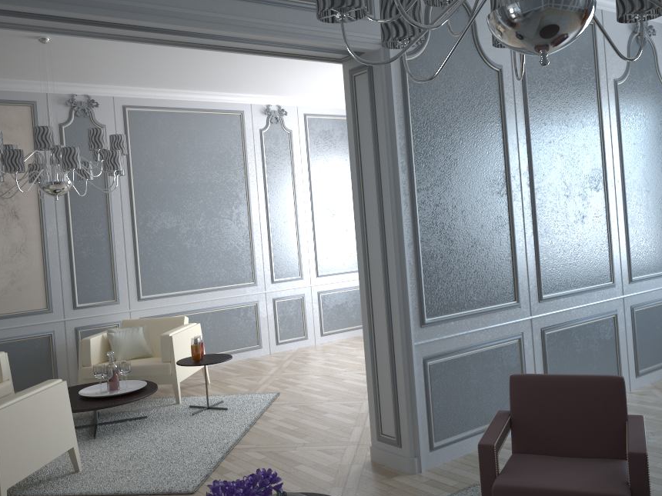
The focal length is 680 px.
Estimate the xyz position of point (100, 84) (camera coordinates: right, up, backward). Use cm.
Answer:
(-209, 148, -617)

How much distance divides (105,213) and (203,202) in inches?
39.2

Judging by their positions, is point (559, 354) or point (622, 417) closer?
point (622, 417)

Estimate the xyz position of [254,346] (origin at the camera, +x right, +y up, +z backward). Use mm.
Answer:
(-798, -1026, -7156)

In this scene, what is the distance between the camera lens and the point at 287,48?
3.24m

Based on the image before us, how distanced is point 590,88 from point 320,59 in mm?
2082

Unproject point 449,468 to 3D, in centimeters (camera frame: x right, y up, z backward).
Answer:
(61, -115, -358)

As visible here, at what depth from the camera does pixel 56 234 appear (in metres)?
6.00

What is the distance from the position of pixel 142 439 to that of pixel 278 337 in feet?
9.56

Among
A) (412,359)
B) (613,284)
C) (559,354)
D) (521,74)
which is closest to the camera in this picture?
(521,74)

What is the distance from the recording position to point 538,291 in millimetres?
4175

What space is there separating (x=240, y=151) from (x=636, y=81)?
3.85 metres

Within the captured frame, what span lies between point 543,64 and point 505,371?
2.77 metres

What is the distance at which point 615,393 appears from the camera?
2.69m

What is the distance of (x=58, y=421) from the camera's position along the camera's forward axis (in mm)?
3810

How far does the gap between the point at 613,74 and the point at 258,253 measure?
390 cm

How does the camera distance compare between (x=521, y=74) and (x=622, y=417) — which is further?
(x=622, y=417)

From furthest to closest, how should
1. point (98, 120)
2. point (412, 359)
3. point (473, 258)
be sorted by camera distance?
point (98, 120), point (473, 258), point (412, 359)

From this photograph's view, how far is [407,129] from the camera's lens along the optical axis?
3.55m

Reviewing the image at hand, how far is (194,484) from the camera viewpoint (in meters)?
3.61

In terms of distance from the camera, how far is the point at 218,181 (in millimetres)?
6943

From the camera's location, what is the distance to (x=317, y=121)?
25.3 feet

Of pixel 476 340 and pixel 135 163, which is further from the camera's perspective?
pixel 135 163
